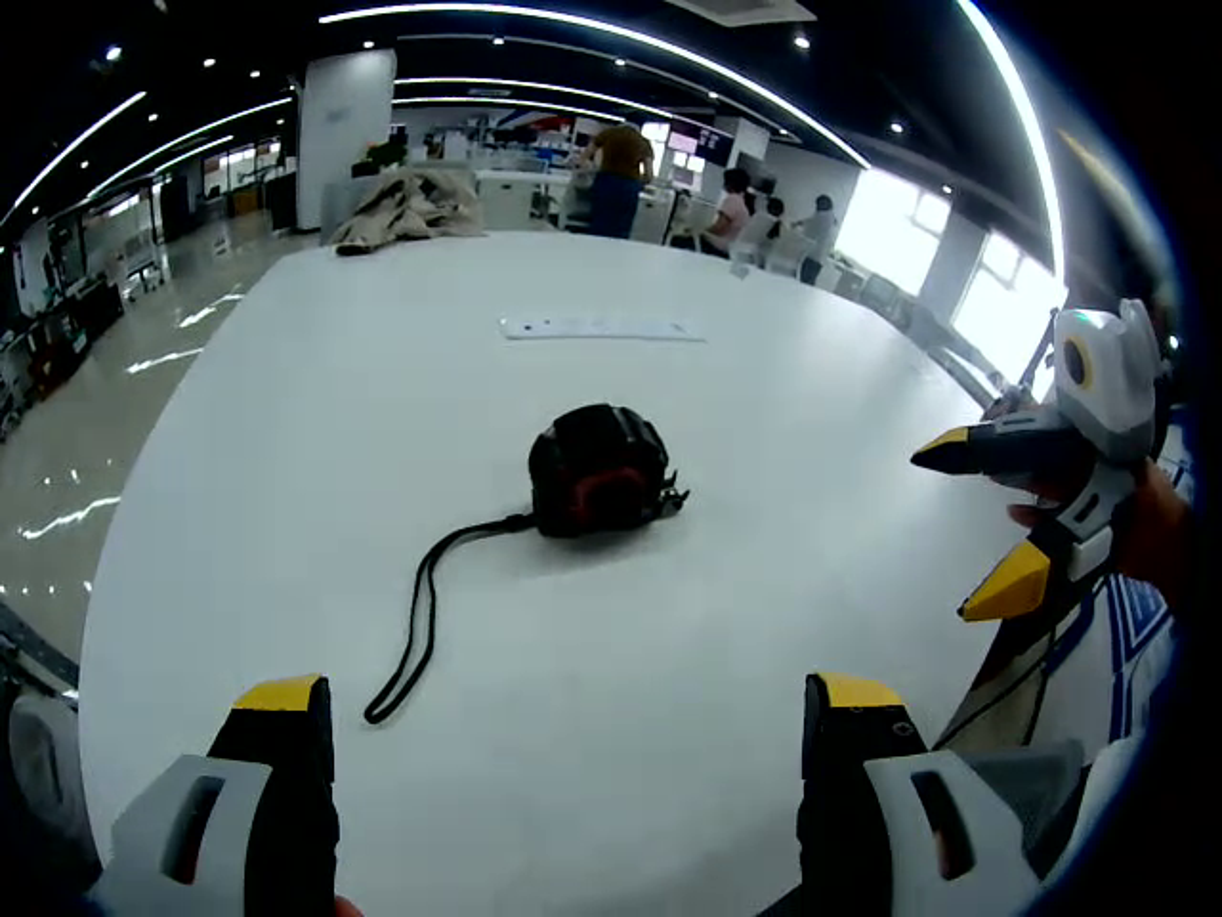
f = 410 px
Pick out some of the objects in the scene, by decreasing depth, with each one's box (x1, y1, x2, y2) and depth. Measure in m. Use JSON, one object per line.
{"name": "white chair", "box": [766, 229, 815, 279], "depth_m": 3.117}
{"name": "white chair", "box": [672, 195, 718, 235], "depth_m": 2.999}
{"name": "white chair", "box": [729, 212, 775, 266], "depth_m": 2.682}
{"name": "white chair", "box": [479, 178, 535, 231], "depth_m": 2.561}
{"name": "beige jacket", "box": [330, 168, 483, 256], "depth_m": 0.784}
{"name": "white power strip", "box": [500, 317, 705, 342], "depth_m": 0.492}
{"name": "black tape measure", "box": [365, 403, 689, 724], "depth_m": 0.230}

